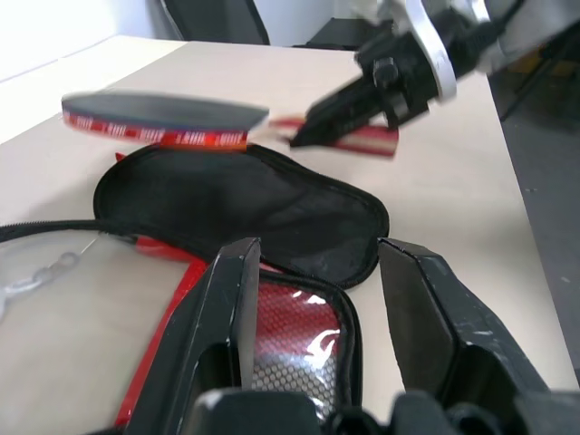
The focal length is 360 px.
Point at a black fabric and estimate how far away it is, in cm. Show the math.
Location: (319, 226)
Endpoints: (105, 174), (386, 235)
Apparent span = sqrt((386 - 105)^2 + (235 - 174)^2) = 288 px
Real span: about 27.0 cm
Depth = focal length * real span / apparent span = 360 * 27.0 / 288 = 33.8 cm
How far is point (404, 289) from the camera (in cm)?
8.3
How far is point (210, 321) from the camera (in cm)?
6.3
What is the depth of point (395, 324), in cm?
9.0
